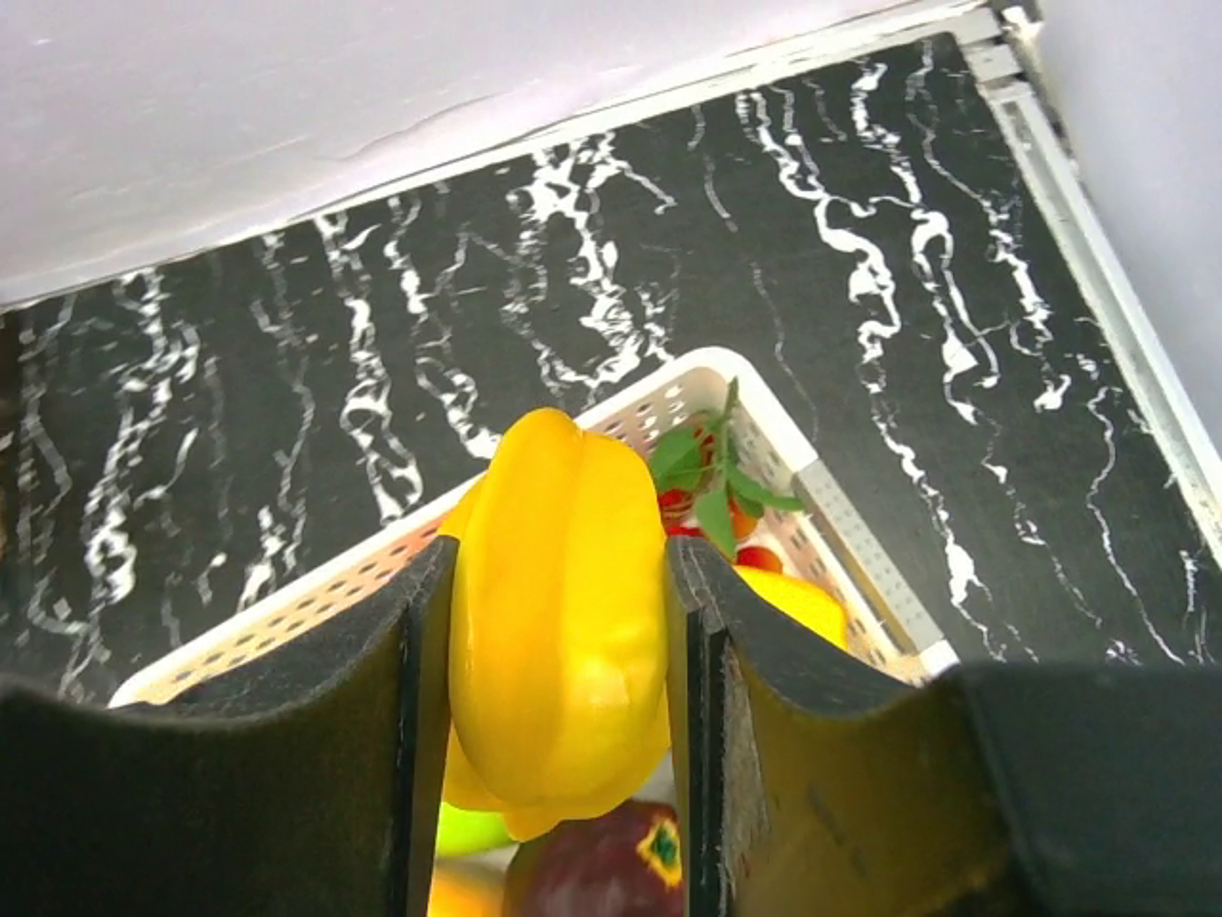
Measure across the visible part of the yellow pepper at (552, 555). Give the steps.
Actual size ≈ 8.0 cm
Endpoints: (550, 409), (558, 818)
Apparent size = √((558 − 550)² + (818 − 409)²) = 409 px
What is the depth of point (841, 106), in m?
0.431
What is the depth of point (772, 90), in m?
0.440
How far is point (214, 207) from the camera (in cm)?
45.2
